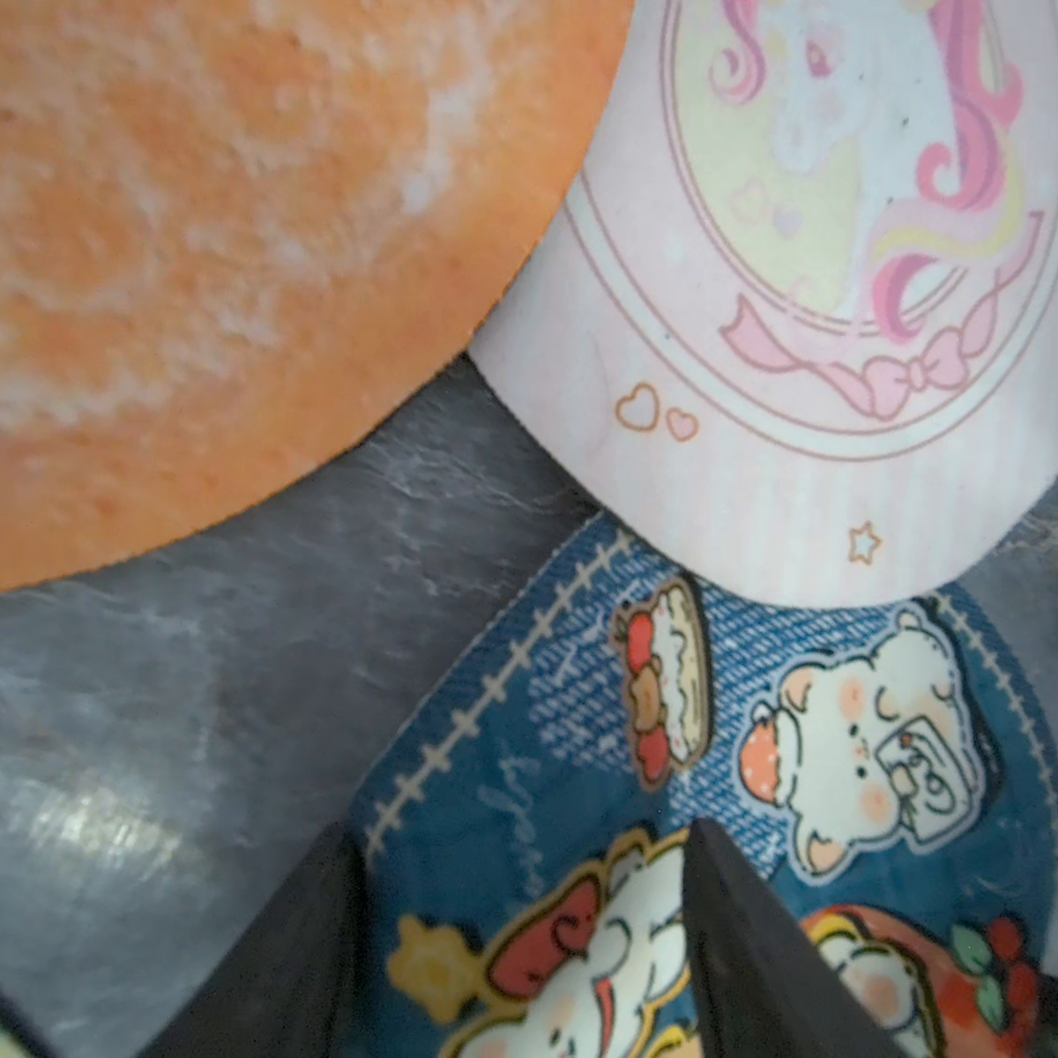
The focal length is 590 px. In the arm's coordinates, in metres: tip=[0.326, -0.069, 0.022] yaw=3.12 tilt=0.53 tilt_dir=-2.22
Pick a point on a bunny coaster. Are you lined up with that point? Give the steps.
Bunny coaster: pixel (644, 703)
Spot straight below the gripper: (506, 856)
Error right in the image ≈ 0.023 m
Error up in the image ≈ 0.022 m
Image right, in the arm's axes = (cos(yaw), sin(yaw)) = (cos(3.12), sin(3.12)) = (-1.000, 0.022)
Image up, in the arm's axes = (-sin(yaw), cos(yaw)) = (-0.022, -1.000)
Move = error right × image right + error up × image up = 0.023 × (-1.000, 0.022) + 0.022 × (-0.022, -1.000) = (-0.023, -0.021) m
Target = tip + move = (0.326, -0.069) + (-0.023, -0.021) = (0.303, -0.090) m
Distance to move = √((-0.023)² + (-0.021)²) = 0.031 m
Lined up (within 0.02 m)? 0.031 ≥ 0.02, so no
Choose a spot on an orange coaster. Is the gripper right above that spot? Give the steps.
Orange coaster: pixel (69, 258)
Spot straight below the gripper: (506, 856)
Error right in the image ≈ -0.059 m
Error up in the image ≈ 0.084 m
Image right, in the arm's axes = (cos(yaw), sin(yaw)) = (cos(3.12), sin(3.12)) = (-1.000, 0.022)
Image up, in the arm's axes = (-sin(yaw), cos(yaw)) = (-0.022, -1.000)
Move = error right × image right + error up × image up = -0.059 × (-1.000, 0.022) + 0.084 × (-0.022, -1.000) = (0.057, -0.085) m
Target = tip + move = (0.326, -0.069) + (0.057, -0.085) = (0.383, -0.154) m
Distance to move = √(0.057² + (-0.085)²) = 0.102 m
Lined up (within 0.02 m)? 0.102 ≥ 0.02, so no
